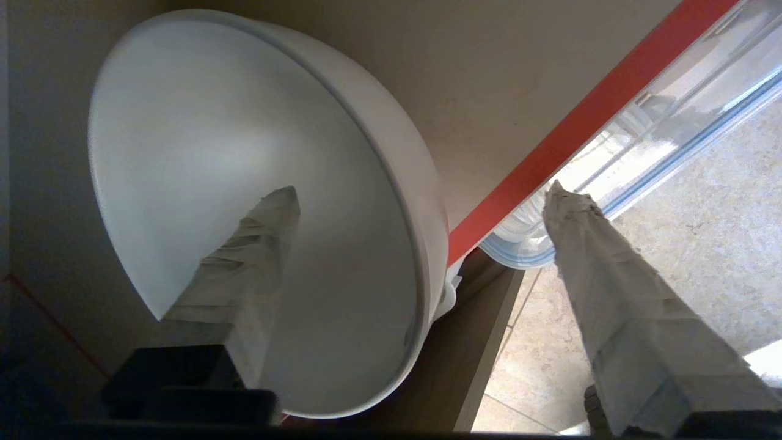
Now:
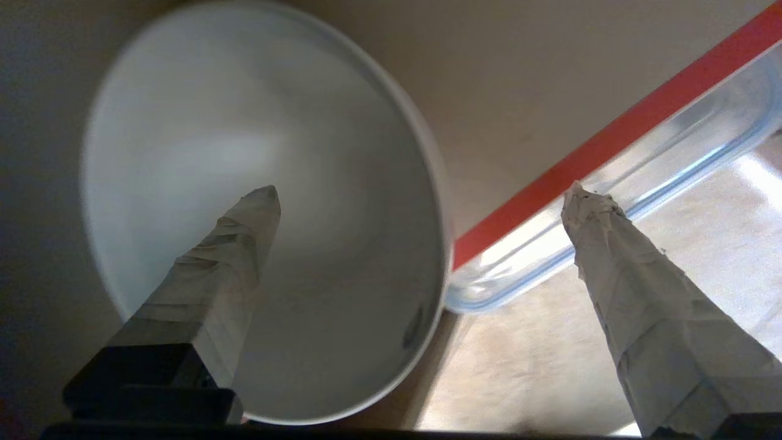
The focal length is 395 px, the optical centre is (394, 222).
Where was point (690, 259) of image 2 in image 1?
out of view
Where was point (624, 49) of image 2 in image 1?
out of view
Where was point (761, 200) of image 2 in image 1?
out of view
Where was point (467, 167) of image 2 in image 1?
[468, 134]
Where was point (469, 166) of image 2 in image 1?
[471, 132]
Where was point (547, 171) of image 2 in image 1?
[557, 124]
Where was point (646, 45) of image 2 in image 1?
out of view
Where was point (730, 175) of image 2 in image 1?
out of view
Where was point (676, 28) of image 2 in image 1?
out of view
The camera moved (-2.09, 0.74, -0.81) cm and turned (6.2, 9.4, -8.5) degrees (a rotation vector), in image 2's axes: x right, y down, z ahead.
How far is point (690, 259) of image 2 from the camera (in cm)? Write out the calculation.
In image 1: out of view, so can't triangulate
Estimated depth ≈ 56.0 cm
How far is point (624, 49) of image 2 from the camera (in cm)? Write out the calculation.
In image 1: out of view, so can't triangulate
Estimated depth ≈ 12.1 cm
